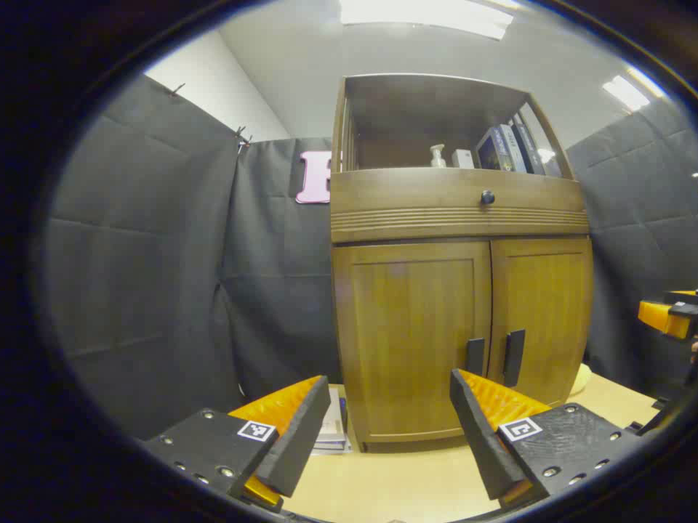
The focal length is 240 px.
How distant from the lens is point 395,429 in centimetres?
34.7

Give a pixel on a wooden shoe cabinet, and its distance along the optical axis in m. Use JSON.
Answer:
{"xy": [457, 218], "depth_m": 0.345}

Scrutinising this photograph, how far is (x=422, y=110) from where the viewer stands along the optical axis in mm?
623

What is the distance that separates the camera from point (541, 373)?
304 millimetres

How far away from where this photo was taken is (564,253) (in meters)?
0.311

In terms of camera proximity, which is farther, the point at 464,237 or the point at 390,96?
the point at 390,96

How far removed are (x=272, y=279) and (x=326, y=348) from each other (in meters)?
0.375

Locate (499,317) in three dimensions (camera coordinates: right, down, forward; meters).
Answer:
(0.254, 0.112, 0.328)

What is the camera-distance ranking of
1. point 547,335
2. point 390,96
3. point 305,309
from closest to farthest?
1. point 547,335
2. point 390,96
3. point 305,309

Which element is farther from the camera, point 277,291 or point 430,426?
point 277,291

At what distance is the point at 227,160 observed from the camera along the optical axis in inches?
35.81

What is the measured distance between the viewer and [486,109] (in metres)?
0.524

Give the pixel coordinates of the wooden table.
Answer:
(396, 479)

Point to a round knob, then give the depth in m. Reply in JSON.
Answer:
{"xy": [487, 197], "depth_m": 0.330}

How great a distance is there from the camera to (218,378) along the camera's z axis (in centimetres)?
64.7

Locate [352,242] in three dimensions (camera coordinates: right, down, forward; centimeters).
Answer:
(0.6, -3.5, 37.1)

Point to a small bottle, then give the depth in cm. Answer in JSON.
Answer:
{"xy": [438, 155], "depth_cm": 60.4}

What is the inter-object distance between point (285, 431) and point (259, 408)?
0.086 feet

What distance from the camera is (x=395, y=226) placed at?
0.361 m

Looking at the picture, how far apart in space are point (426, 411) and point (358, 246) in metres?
0.375

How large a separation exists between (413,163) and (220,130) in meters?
0.929
